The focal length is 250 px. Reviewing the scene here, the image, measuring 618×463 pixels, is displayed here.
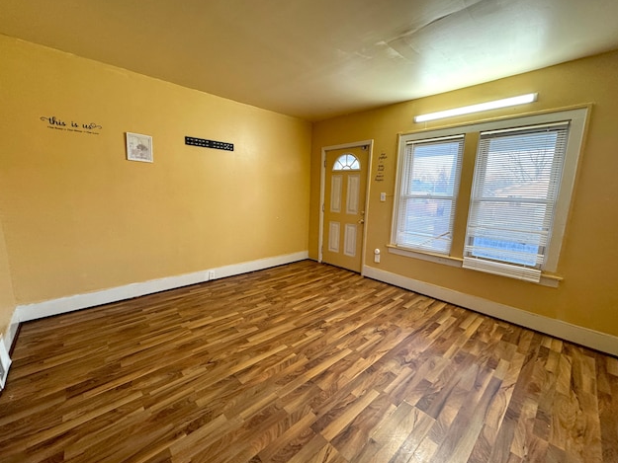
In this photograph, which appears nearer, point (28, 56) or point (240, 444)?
point (240, 444)

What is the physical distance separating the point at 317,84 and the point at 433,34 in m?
1.37

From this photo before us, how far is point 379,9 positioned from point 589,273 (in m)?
2.96

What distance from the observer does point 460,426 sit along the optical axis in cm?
153

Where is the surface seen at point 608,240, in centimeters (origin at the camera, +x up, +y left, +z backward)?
(-8, -269, -228)

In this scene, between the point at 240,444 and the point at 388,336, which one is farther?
the point at 388,336

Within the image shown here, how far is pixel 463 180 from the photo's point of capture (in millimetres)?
3065

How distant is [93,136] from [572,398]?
15.6ft

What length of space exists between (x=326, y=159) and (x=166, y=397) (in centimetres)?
407

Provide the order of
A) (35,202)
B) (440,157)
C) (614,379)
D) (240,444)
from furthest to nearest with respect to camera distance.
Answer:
1. (440,157)
2. (35,202)
3. (614,379)
4. (240,444)

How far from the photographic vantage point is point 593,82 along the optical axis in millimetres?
2264

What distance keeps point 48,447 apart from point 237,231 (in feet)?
9.67

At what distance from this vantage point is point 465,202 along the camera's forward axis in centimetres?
307

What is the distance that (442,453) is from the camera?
53.8 inches

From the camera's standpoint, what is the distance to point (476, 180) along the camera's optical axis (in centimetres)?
297

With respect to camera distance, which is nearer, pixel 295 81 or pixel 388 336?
pixel 388 336

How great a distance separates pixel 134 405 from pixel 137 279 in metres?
1.90

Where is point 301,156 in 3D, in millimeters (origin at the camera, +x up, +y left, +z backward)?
(1408, 151, -4745)

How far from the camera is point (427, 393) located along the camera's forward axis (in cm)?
178

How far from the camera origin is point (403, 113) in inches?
139

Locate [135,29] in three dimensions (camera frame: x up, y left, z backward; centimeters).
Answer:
(163, 140, -204)

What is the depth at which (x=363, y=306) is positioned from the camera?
310 centimetres

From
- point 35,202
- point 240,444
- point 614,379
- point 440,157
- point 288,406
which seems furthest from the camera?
point 440,157
